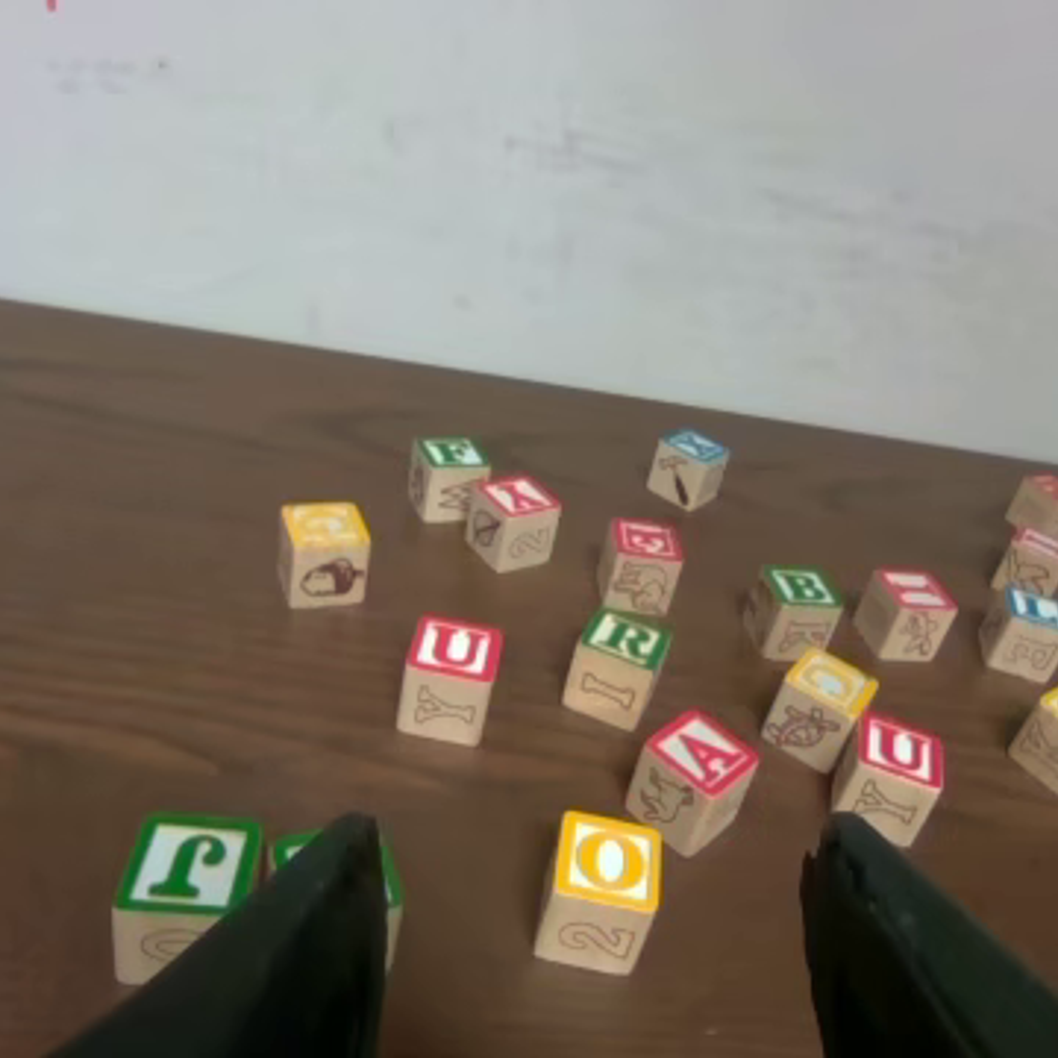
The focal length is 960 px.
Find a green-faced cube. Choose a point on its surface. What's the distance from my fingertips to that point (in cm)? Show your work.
Where the fingertips would meet: at (578, 867), depth ≈ 9.5 cm
Green-faced cube: at (794, 603), depth ≈ 40.5 cm
Ahead = object depth - fingertip depth = 40.5 - 9.5 = 31.0 cm
Right of the fingertips ≈ 8.8 cm
Down from the fingertips ≈ -0.2 cm
Total distance = sqrt(ahead^2 + right^2 + down^2) = sqrt(31.0^2 + 8.8^2 + (-0.2)^2) = 32.2 cm
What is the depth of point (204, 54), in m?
0.508
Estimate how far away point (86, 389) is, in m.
0.490
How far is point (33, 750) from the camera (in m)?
0.294
